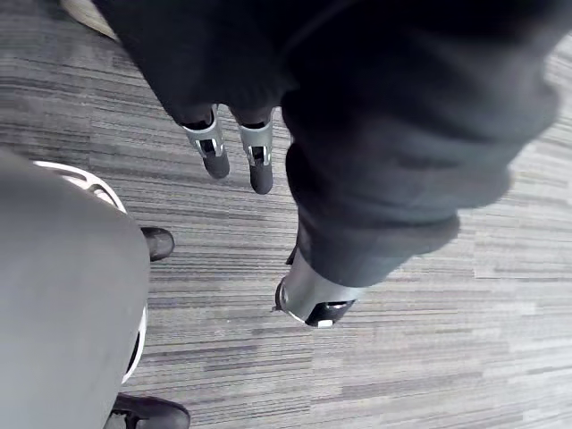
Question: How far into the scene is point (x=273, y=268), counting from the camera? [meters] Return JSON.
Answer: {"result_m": 0.588}

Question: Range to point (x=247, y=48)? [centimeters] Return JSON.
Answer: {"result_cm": 6.1}

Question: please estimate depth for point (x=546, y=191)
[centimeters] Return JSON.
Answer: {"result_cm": 82.1}

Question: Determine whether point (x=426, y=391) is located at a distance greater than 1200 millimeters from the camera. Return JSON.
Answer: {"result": false}

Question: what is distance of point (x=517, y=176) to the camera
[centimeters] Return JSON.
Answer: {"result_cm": 78.1}

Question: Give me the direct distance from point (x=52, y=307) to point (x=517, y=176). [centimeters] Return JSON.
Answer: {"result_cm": 102.1}

